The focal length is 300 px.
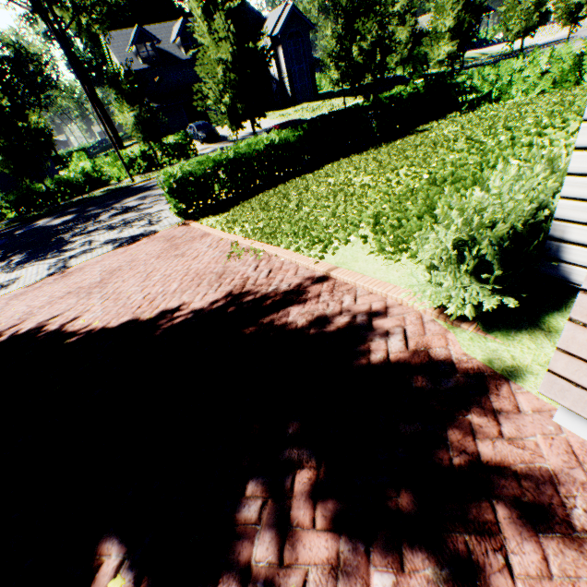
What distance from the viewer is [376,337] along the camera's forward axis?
2.90 m

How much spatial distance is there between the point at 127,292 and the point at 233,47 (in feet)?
34.3

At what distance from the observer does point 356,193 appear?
7.22 metres

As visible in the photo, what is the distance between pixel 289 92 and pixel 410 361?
4170 cm

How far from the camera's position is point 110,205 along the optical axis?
1675cm

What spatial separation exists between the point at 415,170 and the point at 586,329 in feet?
22.4

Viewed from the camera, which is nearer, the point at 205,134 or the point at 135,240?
the point at 135,240

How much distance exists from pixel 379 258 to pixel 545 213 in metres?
1.97

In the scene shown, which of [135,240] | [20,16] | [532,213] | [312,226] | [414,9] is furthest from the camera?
[414,9]

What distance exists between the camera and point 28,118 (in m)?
48.7

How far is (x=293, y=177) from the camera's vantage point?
39.5 ft

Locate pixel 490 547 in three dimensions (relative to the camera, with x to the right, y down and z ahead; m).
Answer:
(1.00, 1.29, 1.50)

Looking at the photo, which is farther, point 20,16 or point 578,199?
point 20,16

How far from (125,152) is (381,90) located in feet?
74.1

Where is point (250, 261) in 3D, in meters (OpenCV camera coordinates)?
(-0.79, -0.59, 5.48)

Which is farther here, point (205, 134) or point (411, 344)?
point (205, 134)

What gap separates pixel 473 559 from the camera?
148cm

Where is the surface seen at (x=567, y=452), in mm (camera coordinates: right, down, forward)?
(1621, 942, 1749)

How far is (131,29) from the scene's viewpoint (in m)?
34.2

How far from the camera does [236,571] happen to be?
1.68 meters

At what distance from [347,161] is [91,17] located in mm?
24580

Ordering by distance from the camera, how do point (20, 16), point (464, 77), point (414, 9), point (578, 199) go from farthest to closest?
point (414, 9) → point (20, 16) → point (464, 77) → point (578, 199)

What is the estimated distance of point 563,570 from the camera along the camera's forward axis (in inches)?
54.4
